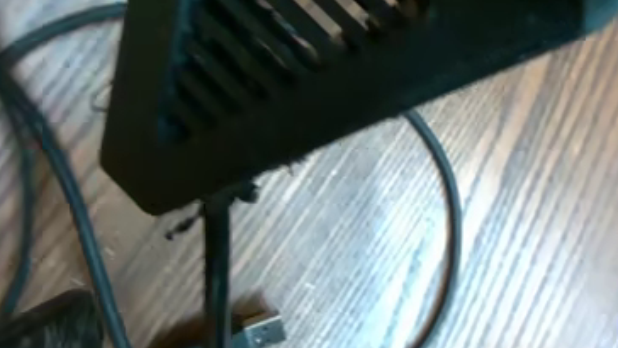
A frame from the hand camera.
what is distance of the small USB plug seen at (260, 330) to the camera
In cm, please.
19.8 centimetres
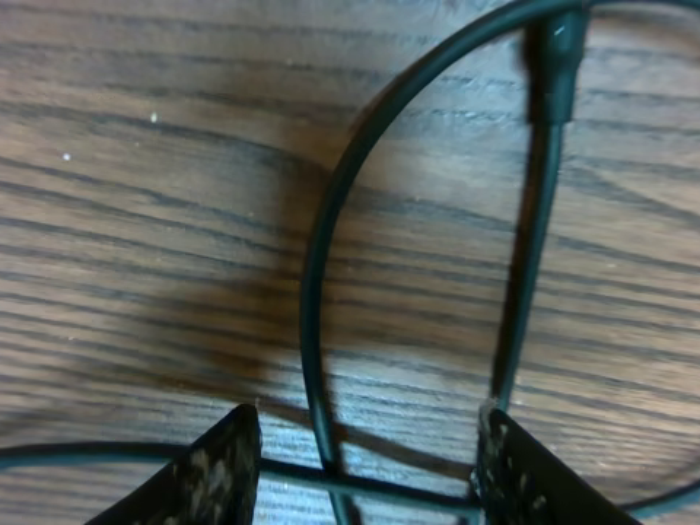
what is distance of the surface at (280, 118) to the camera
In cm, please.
9.5 centimetres
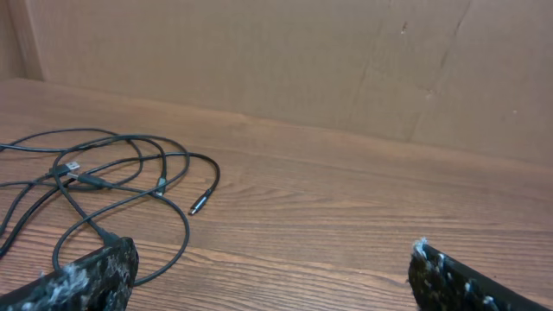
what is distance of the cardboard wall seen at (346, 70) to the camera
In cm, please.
57.0 centimetres
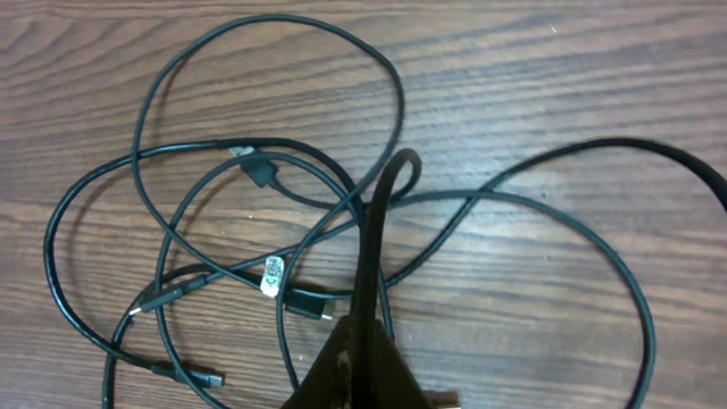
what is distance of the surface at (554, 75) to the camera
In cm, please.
20.6 centimetres
